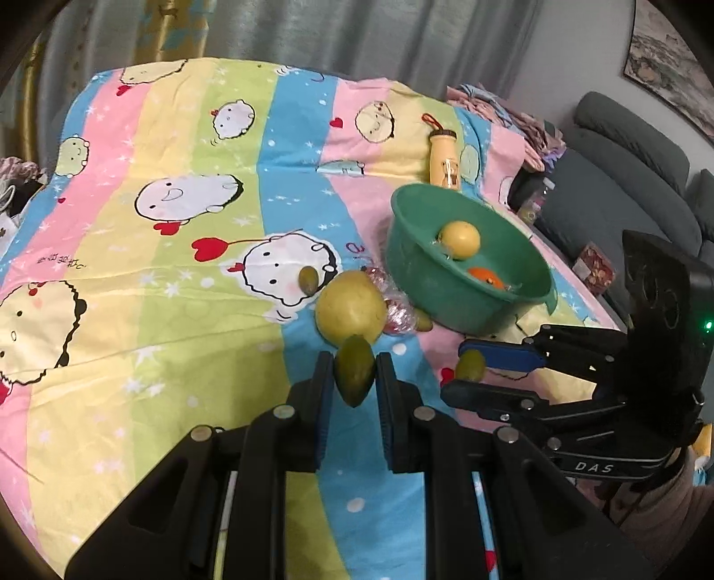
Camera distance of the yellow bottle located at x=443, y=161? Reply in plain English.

I'd estimate 51.1 cm.

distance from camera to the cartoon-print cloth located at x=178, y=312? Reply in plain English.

Looks like 19.3 cm.

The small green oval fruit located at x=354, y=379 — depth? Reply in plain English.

About 10.7 cm from the camera.

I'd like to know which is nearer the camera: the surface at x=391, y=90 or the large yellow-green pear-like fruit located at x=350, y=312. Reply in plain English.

The large yellow-green pear-like fruit located at x=350, y=312.

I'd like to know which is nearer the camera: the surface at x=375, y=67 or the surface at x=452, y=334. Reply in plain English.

The nearer one is the surface at x=452, y=334.

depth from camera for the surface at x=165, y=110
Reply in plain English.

It's roughly 30.4 cm from the lens.

